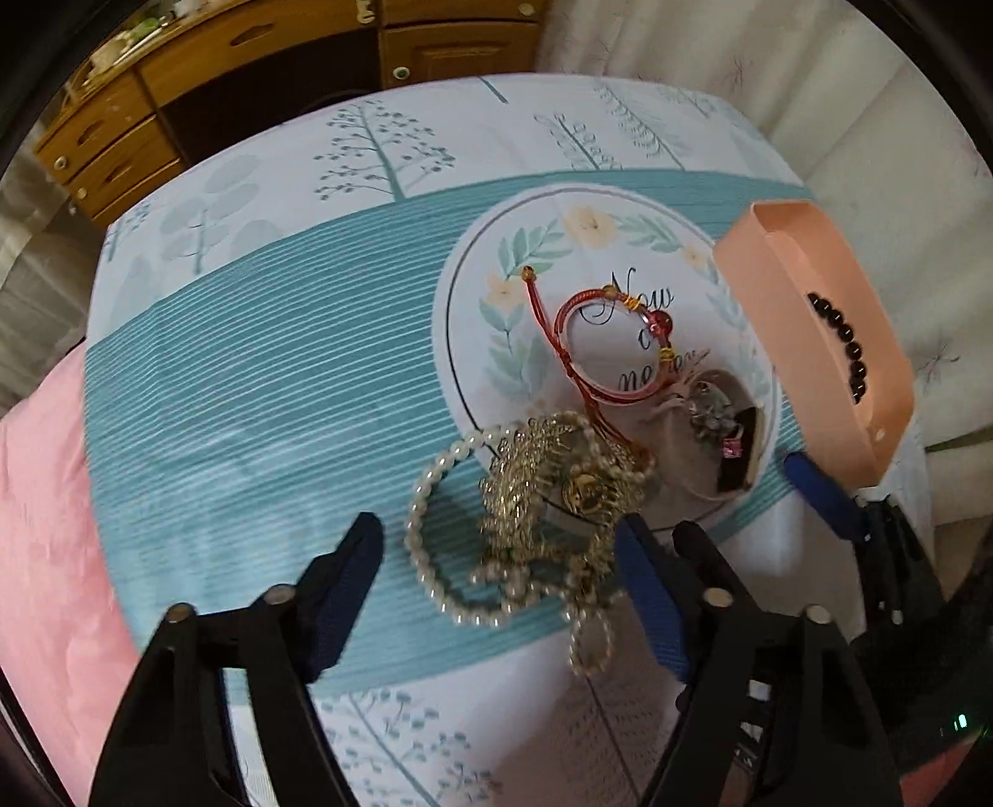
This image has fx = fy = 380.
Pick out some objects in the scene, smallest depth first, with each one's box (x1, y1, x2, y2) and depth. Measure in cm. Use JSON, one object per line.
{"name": "pearl necklace", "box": [403, 413, 653, 675], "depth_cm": 14.7}
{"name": "red string bracelet", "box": [521, 266, 675, 447], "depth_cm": 17.4}

